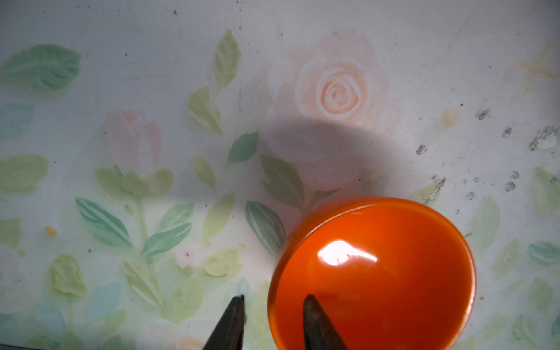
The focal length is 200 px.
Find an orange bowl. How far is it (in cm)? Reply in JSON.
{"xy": [378, 272], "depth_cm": 13.5}
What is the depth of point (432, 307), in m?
0.116
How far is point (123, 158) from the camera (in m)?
0.136
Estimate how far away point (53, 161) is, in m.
0.135
